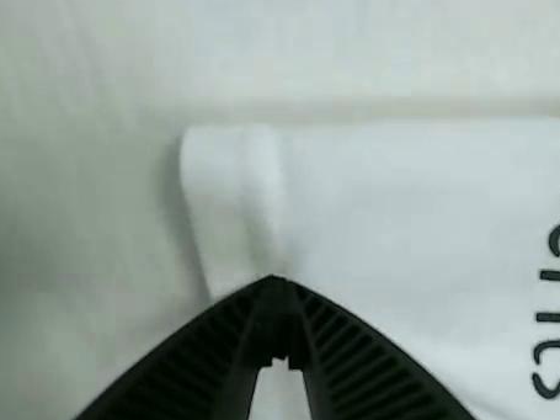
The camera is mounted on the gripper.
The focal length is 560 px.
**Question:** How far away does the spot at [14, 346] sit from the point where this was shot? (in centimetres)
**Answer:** Around 12.3 cm

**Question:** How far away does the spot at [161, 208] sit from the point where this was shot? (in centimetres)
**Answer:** Around 11.5 cm

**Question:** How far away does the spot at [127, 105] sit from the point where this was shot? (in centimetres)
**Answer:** Around 10.5 cm

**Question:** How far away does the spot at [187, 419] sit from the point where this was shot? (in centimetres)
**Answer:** Around 9.0 cm

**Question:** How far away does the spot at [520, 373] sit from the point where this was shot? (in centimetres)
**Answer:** Around 12.7 cm

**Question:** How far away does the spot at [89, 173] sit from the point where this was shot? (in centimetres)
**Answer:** Around 11.0 cm

